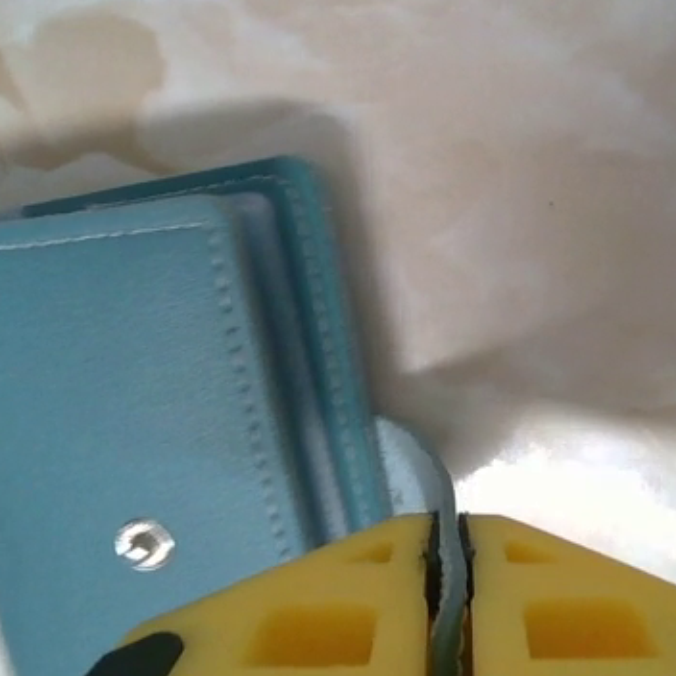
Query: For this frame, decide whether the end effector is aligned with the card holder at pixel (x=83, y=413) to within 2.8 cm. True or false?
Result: false
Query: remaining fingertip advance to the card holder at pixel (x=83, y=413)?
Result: ~0.025 m
